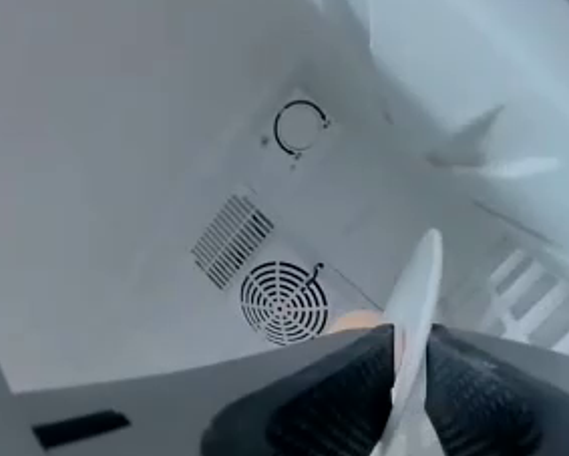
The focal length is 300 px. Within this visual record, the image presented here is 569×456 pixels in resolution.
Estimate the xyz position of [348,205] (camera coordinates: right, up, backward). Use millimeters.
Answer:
(50, 17, -240)

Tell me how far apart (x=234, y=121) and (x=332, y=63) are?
0.095 metres

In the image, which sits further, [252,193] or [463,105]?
[252,193]

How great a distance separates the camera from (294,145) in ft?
0.815

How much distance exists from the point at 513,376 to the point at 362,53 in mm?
92

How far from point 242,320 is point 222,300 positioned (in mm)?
27

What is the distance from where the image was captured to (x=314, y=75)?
22.5 cm

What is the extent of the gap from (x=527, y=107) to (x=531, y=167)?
0.72 inches

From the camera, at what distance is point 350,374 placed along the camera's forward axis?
0.084 metres

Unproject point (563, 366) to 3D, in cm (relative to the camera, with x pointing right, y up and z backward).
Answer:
(6.9, -4.2, -5.6)

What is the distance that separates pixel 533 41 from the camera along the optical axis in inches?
0.85

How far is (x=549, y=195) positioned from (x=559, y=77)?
0.033 metres

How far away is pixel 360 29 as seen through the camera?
0.055 metres

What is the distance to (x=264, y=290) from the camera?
0.910 ft

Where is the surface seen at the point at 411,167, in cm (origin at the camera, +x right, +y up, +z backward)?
(9.2, 4.4, -20.9)

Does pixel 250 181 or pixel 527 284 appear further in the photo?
pixel 250 181

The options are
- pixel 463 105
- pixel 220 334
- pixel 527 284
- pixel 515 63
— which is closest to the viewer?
pixel 515 63

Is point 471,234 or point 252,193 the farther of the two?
point 252,193

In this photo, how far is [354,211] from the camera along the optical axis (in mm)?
239

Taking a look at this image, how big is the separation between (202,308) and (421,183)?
0.242 meters

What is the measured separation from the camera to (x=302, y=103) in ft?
0.780

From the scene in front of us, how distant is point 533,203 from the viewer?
56 millimetres

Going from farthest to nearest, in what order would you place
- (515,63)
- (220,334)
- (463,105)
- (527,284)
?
1. (220,334)
2. (527,284)
3. (463,105)
4. (515,63)
